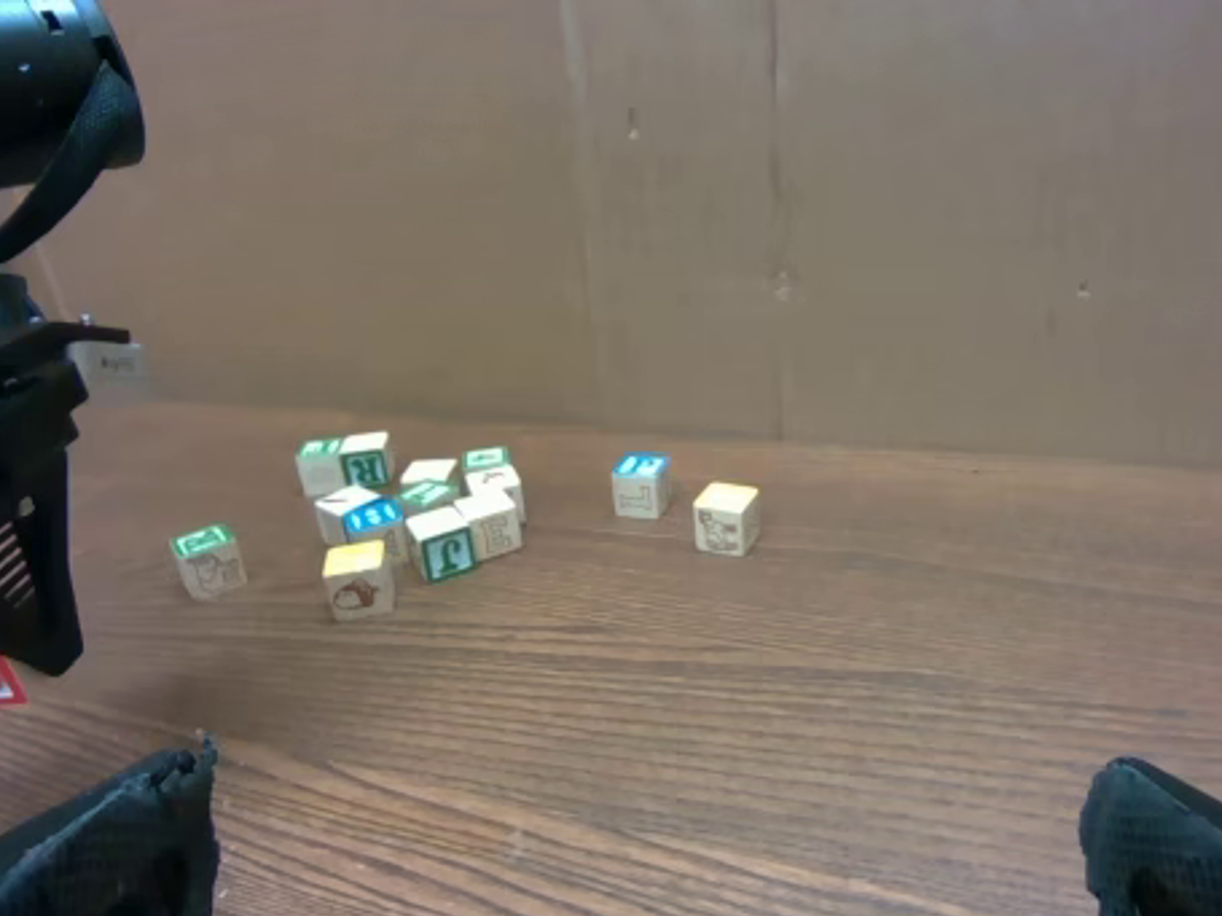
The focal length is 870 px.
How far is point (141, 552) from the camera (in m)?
0.56
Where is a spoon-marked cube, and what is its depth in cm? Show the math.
Position in the image: (358, 562)
Edge pixels: (352, 546), (366, 615)
Span in the image = √((366 − 352)² + (615 − 546)²) = 70 px
True span ≈ 3.8 cm
Depth = focal length × true span ÷ span in the image = 870 × 3.8 ÷ 70 = 47.2 cm
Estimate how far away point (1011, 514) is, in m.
0.52
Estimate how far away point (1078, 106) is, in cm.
49.8
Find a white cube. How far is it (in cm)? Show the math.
Position in the image: (726, 506)
Edge pixels: (726, 484), (726, 554)
Span in the image = 554 − 484 = 70 px
True span ≈ 4.0 cm
Depth = focal length × true span ÷ span in the image = 870 × 4.0 ÷ 70 = 49.7 cm
